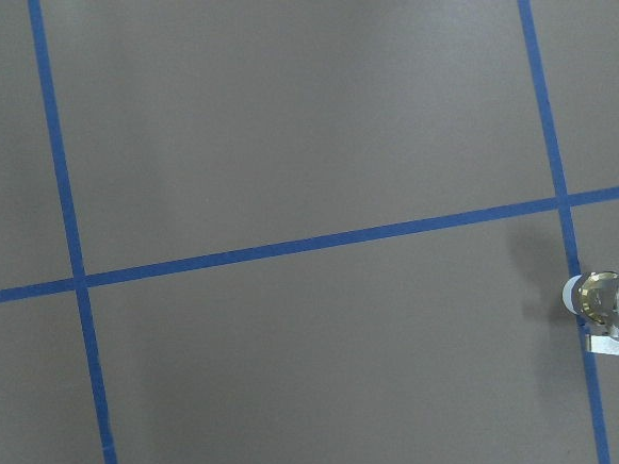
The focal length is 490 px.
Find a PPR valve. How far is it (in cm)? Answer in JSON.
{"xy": [614, 302], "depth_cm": 33.4}
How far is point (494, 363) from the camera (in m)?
0.40
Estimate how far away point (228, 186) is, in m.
0.40
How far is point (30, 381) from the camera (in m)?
0.40
